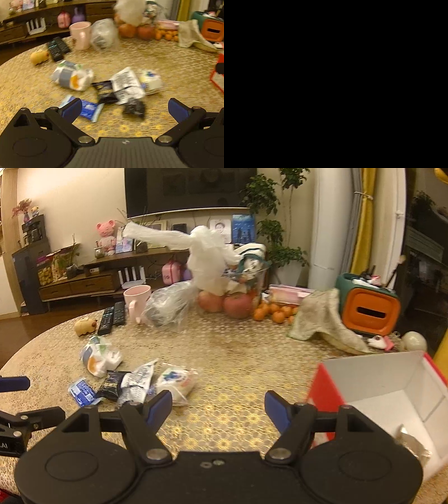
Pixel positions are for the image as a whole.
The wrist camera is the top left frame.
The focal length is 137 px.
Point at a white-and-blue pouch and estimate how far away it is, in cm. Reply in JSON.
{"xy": [151, 79], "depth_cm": 32.8}
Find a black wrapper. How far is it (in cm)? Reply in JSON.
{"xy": [107, 91], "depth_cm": 31.0}
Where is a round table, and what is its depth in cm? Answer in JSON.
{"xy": [172, 58], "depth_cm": 49.4}
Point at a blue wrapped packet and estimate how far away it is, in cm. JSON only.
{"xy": [88, 109], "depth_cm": 28.3}
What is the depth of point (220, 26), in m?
0.58
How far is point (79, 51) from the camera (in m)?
0.51
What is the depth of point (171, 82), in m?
0.39
